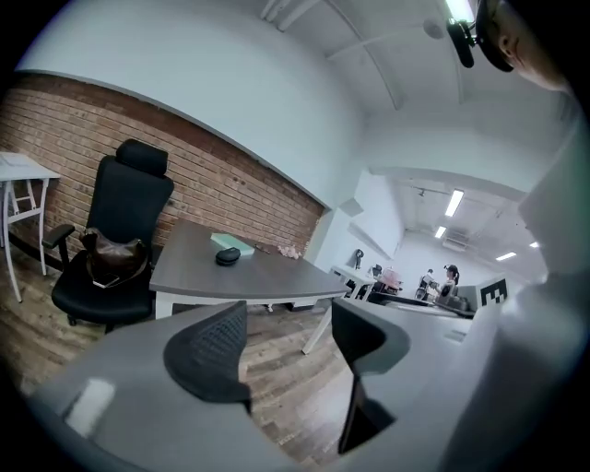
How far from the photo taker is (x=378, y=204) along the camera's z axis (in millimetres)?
2696

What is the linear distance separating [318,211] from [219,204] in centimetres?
117.2

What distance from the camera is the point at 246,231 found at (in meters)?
1.227

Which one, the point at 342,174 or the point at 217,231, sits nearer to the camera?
the point at 217,231

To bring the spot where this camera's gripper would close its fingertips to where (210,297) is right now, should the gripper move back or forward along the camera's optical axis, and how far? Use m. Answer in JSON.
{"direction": "forward", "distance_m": 0.253}

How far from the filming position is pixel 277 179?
127.6cm

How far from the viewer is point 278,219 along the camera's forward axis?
4.647 ft

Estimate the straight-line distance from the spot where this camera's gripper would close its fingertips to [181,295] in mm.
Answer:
392

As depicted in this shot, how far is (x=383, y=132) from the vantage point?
153.3cm

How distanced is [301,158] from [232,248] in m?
1.056

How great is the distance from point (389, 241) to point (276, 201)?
4.385 m

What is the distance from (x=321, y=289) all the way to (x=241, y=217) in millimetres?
866

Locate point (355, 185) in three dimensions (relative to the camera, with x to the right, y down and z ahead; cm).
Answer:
(76.6, -58.3, 155.7)

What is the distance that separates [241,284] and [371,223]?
2.862m

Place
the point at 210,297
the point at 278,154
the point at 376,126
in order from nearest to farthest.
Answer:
1. the point at 210,297
2. the point at 278,154
3. the point at 376,126

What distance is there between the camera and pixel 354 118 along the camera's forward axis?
154.3 centimetres

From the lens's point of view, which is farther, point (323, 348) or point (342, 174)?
point (342, 174)

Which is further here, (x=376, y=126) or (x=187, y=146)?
(x=376, y=126)

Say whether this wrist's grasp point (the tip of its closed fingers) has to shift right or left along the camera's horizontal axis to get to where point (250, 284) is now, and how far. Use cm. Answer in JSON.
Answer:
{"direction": "left", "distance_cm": 17.0}

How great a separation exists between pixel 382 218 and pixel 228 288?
3616mm

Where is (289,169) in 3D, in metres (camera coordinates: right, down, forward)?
(-0.028, -0.572, 1.167)

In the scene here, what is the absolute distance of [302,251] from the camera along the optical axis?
70.02 inches

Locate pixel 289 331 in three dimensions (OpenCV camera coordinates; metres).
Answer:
(-0.024, 1.048, 1.311)

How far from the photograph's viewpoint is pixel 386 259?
16.643ft

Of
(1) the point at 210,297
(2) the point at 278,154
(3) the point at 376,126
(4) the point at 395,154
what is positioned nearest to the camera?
(1) the point at 210,297

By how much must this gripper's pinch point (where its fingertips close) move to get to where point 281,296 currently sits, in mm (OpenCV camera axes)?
(-51, 204, 430)

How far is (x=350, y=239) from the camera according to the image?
101.90 inches
